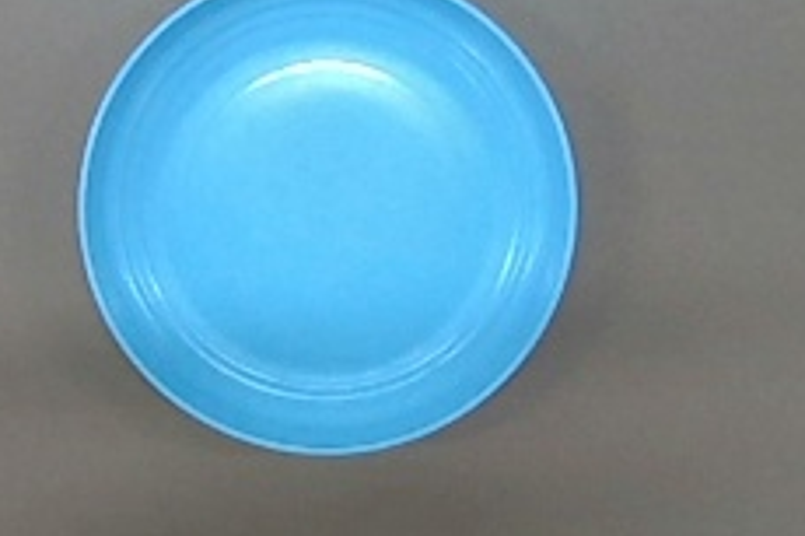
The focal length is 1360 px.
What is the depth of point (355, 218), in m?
0.557
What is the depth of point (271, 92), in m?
0.548
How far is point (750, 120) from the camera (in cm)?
54.9
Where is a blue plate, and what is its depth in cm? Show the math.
Pixel: (330, 166)
Endpoints: (82, 208), (575, 208)
Span in the image = 575 − 82 = 493 px
Real span ≈ 19.7 cm
Distance from the camera = focal length × real span ÷ span in the image = 1360 × 19.7 ÷ 493 = 54.3 cm
